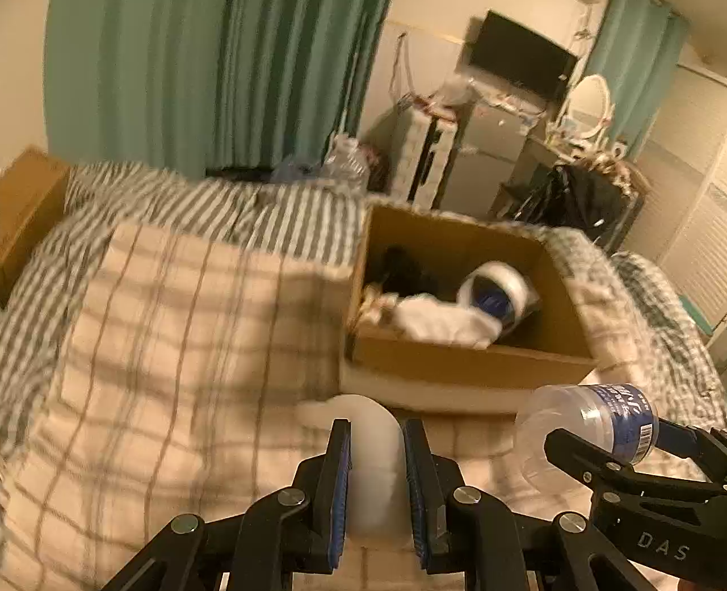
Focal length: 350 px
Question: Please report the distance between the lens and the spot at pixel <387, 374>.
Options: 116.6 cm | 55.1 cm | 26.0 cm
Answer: 26.0 cm

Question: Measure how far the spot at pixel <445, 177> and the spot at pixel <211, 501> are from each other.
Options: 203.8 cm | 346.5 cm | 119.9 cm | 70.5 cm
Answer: 203.8 cm

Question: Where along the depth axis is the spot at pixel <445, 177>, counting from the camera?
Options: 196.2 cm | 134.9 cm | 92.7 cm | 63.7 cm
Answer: 196.2 cm

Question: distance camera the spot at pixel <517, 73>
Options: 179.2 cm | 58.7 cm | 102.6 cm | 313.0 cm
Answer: 179.2 cm

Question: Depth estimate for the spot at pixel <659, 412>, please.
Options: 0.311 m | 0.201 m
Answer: 0.311 m

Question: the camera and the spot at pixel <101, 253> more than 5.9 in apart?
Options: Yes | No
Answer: Yes

